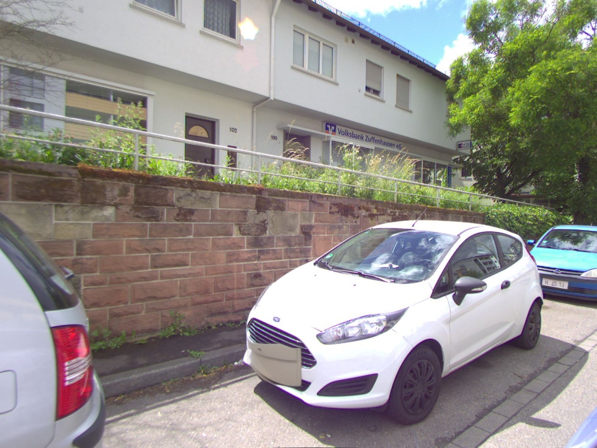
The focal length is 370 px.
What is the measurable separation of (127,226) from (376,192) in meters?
4.64

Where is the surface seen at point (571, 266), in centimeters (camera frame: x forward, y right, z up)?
(681, 517, -77)

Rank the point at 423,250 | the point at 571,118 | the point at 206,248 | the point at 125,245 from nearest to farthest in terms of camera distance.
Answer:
the point at 125,245
the point at 206,248
the point at 423,250
the point at 571,118

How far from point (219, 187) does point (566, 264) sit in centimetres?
661

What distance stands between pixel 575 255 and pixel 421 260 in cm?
459

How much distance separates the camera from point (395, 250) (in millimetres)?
4944

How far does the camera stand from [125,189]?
3.73 meters

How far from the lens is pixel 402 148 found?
16626mm

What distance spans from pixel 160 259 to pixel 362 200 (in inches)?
129

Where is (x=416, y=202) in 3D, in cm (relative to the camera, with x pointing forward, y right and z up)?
(808, 260, 46)

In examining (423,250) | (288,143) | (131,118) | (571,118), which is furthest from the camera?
(288,143)

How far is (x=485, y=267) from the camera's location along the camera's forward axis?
14.9ft

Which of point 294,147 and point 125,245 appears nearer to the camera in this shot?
point 125,245

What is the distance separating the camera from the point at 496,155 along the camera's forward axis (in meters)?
23.2

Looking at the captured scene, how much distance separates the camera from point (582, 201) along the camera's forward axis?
13.1 metres

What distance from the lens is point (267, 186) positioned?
532 cm

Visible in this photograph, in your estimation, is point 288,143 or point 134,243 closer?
point 134,243

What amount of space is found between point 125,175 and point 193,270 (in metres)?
1.20

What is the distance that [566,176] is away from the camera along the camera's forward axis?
1706 cm

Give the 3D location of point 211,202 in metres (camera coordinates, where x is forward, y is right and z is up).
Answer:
(4.32, -1.00, 0.24)

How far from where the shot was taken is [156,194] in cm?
392

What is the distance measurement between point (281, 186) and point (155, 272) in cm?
217
